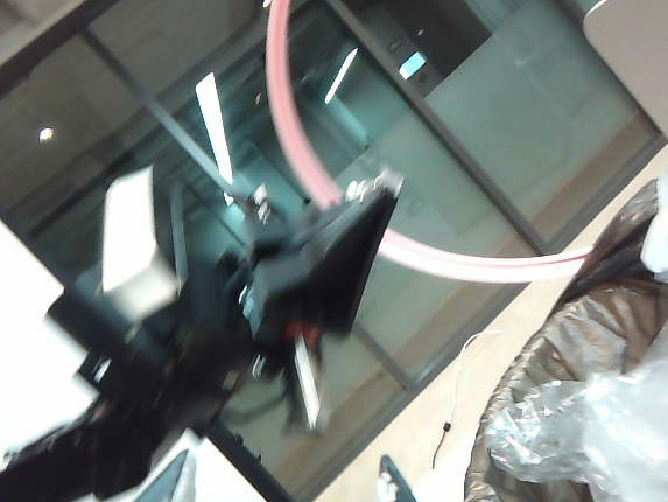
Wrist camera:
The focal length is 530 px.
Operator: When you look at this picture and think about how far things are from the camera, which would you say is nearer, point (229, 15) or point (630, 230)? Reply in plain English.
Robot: Point (630, 230) is closer.
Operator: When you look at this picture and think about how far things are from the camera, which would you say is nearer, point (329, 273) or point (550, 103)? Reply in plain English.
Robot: Point (329, 273) is closer.
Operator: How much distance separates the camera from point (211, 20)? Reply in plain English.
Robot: It's roughly 2.97 m from the lens.
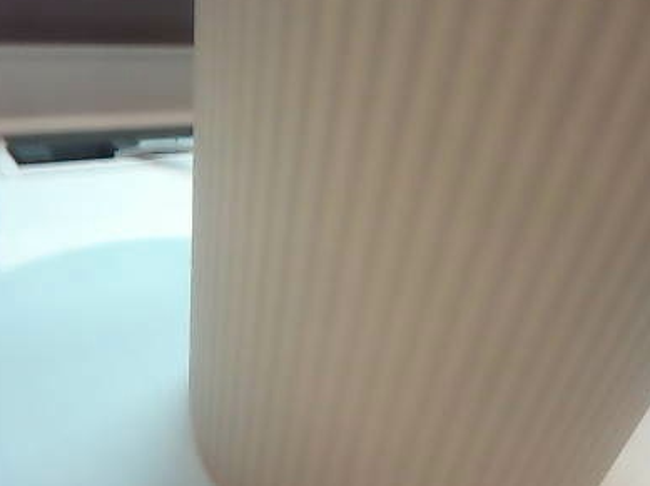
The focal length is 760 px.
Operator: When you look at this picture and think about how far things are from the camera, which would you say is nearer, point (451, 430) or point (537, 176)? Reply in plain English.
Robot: Point (537, 176) is closer.
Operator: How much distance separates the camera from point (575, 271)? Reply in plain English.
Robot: It's roughly 0.20 m from the lens.
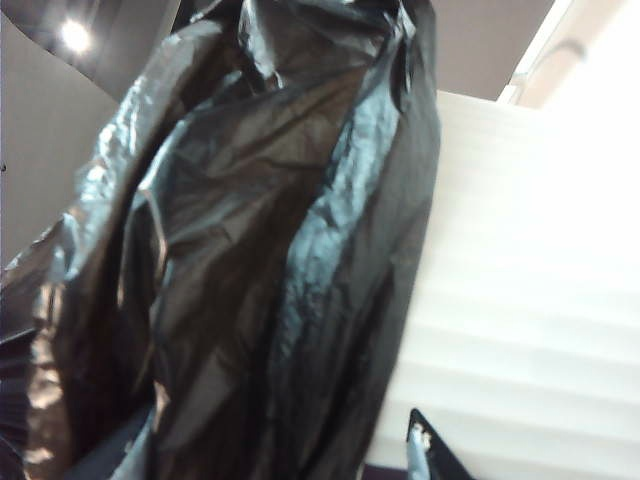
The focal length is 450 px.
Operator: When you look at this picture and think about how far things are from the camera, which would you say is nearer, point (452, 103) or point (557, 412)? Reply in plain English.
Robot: Point (557, 412) is closer.
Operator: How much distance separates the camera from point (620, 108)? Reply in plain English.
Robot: It's roughly 0.38 m from the lens.
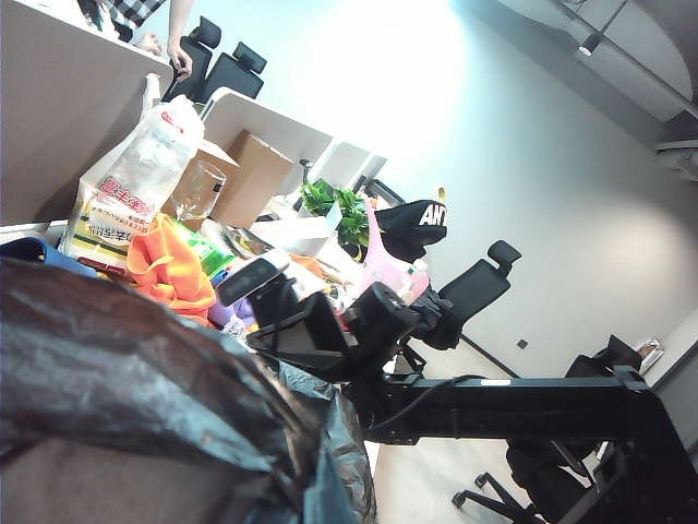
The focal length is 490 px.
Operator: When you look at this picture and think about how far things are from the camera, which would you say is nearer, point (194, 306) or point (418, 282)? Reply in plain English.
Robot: Point (194, 306) is closer.
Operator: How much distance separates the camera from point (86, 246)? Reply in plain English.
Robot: It's roughly 0.76 m from the lens.
